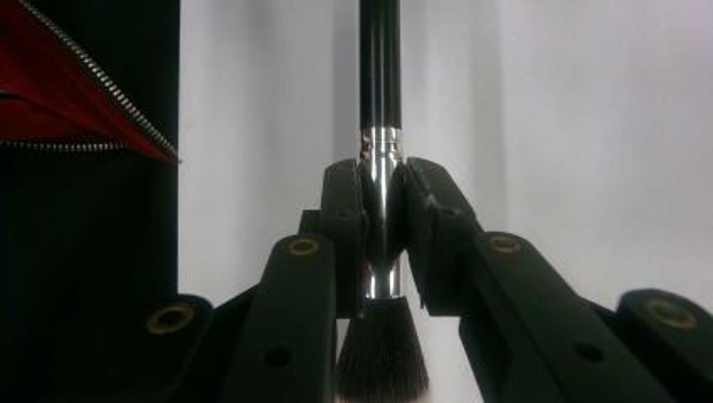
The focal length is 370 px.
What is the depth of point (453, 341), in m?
0.167
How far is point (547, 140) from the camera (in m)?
0.171
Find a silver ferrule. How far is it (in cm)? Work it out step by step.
Position in the image: (382, 145)
Edges: (381, 128), (384, 297)
Apparent size = √((384 − 381)² + (297 − 128)²) = 169 px
Real size ≈ 4.3 cm
Distance from the camera = focal length × real size / apparent size = 370 × 4.3 / 169 = 9.4 cm
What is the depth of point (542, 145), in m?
0.171
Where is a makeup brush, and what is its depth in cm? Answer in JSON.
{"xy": [382, 375], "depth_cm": 8.5}
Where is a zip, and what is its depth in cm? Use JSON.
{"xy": [152, 133], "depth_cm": 19.0}
